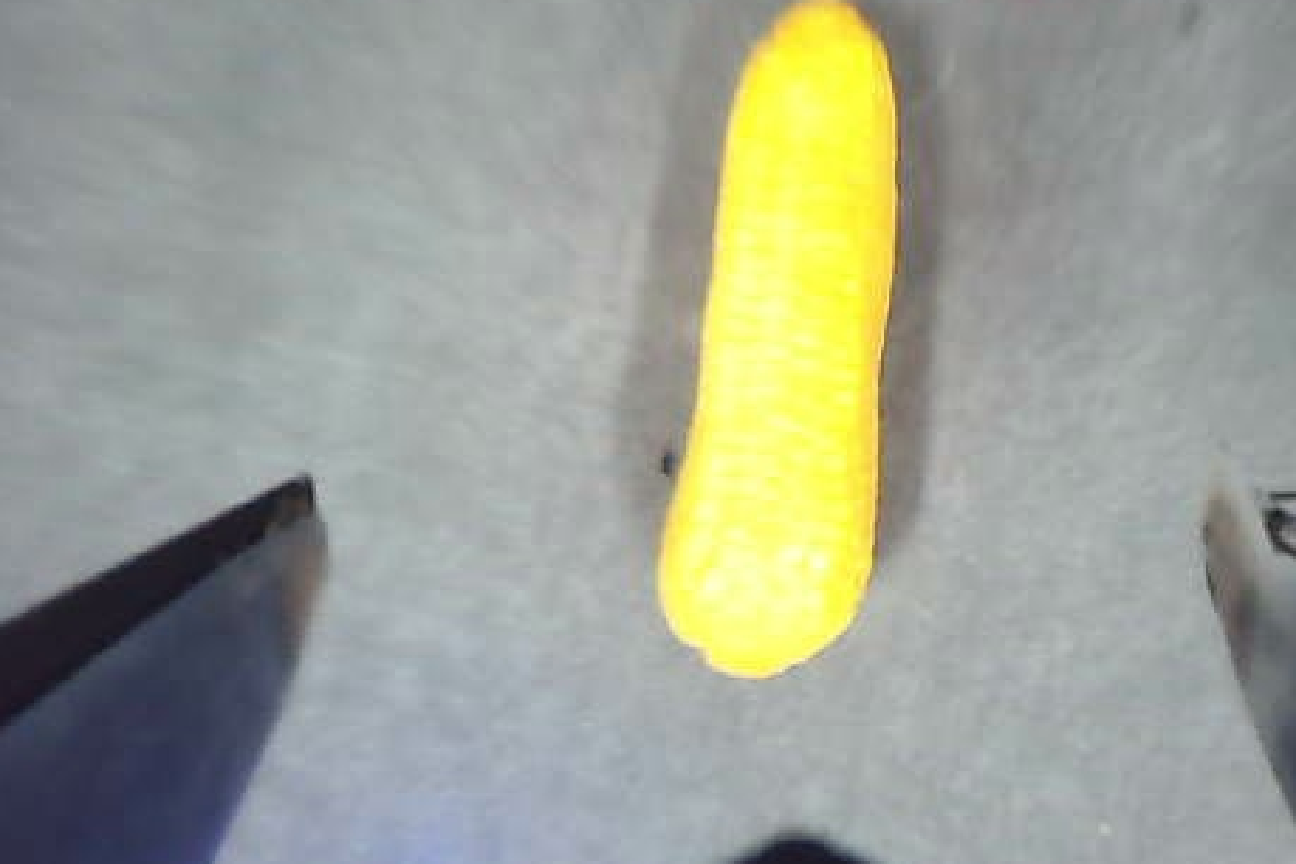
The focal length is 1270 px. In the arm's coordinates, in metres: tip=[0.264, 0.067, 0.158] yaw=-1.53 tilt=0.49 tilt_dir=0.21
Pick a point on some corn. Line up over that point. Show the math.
Corn: at (786, 337)
Going straight down, the gripper lands at: (825, 470)
Error right in the picture ≈ -0.008 m
Error up in the picture ≈ 0.025 m
Picture right, in the arm's axes = (cos(yaw), sin(yaw)) = (cos(-1.53), sin(-1.53)) = (0.041, -0.999)
Picture up, in the arm's axes = (-sin(yaw), cos(yaw)) = (0.999, 0.041)
Move = error right × picture right + error up × picture up = -0.008 × (0.041, -0.999) + 0.025 × (0.999, 0.041) = (0.025, 0.009) m
Goal = tip + move = (0.264, 0.067) + (0.025, 0.009) = (0.289, 0.076) m
Distance to move = √(0.025² + 0.009²) = 0.027 m
Lined up already (within 0.02 m)? 0.027 ≥ 0.02, so no
